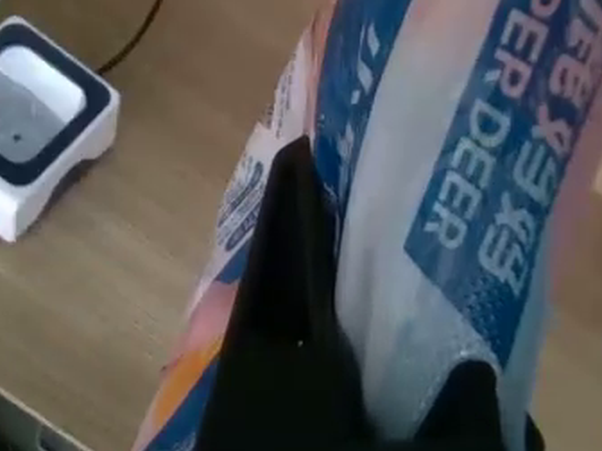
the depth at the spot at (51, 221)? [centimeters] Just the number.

40.6

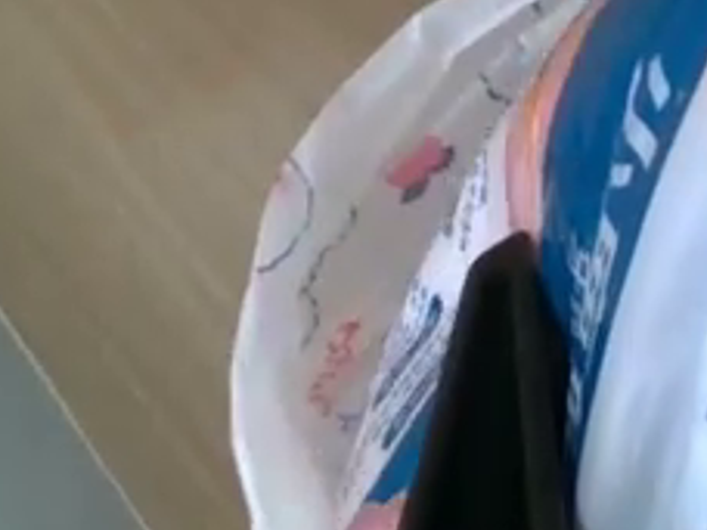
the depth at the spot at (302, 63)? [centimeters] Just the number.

50.2

